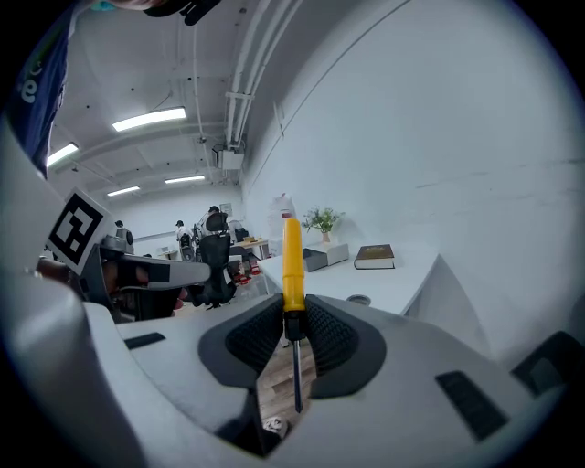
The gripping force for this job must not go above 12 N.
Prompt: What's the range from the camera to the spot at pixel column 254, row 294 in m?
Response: 1.40 m

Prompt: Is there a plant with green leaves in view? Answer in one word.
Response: Yes

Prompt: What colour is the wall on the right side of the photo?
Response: White

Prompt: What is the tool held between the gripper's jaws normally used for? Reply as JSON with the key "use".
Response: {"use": "turning screws"}

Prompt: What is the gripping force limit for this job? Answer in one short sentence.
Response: The gripping force limit is 12 N.

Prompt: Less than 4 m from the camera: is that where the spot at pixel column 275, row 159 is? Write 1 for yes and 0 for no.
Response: 1

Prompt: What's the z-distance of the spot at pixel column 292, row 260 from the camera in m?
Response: 0.12 m

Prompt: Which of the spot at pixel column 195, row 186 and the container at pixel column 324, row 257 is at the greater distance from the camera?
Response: the spot at pixel column 195, row 186

